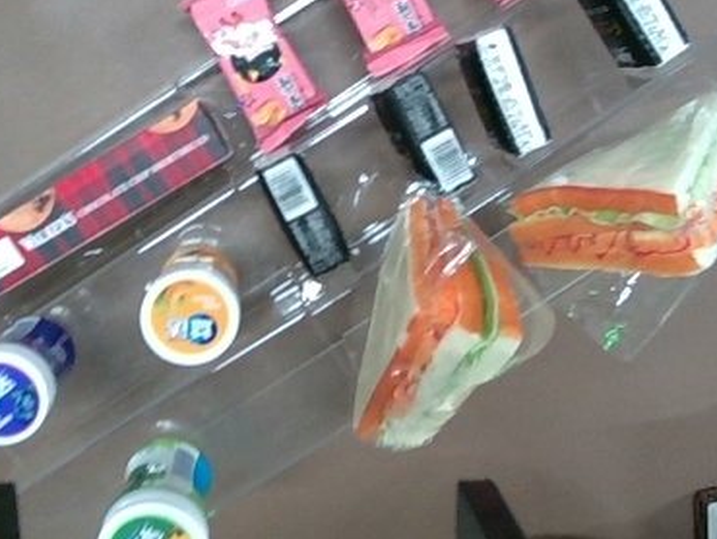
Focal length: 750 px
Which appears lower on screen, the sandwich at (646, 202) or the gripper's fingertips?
the gripper's fingertips
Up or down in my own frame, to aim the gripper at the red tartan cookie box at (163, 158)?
up
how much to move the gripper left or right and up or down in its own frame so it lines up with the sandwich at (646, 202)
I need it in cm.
17.1 right, then 4.3 up
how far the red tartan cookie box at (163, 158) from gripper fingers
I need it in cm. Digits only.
32.5
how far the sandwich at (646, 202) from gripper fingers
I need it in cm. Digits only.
26.0
